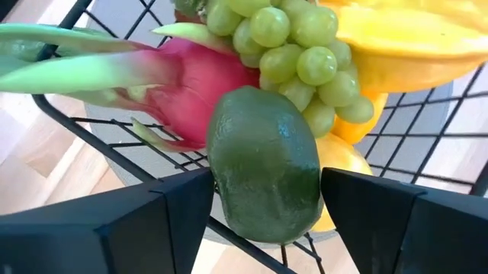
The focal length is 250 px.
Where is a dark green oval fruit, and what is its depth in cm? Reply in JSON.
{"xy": [264, 171], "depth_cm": 8.7}
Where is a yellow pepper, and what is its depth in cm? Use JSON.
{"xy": [404, 37], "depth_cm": 12.0}
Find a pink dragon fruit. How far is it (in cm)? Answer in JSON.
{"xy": [195, 80], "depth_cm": 13.5}
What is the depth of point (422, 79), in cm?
13.0
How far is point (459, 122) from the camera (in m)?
0.241
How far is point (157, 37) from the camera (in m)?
0.244
